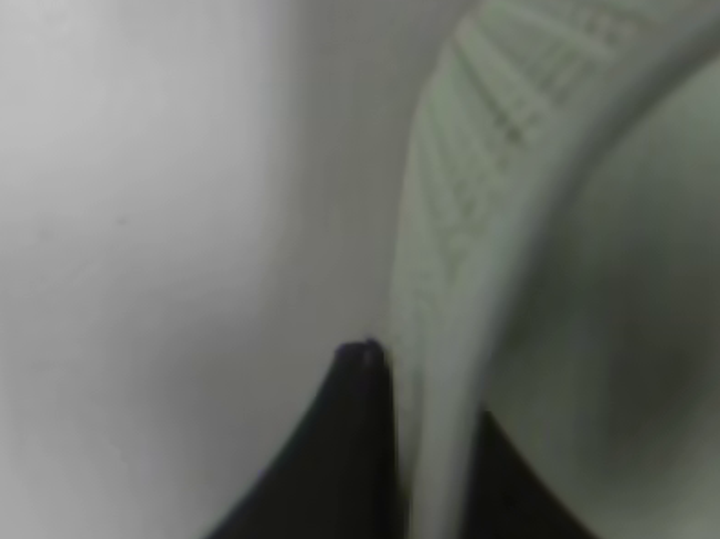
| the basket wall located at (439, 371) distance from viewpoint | 11 cm |
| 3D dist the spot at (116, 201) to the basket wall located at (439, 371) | 7 cm |
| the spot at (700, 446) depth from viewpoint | 18 cm |
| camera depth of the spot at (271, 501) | 8 cm |
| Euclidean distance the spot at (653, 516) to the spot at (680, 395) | 3 cm |
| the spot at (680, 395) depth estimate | 18 cm |
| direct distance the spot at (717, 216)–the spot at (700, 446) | 5 cm |
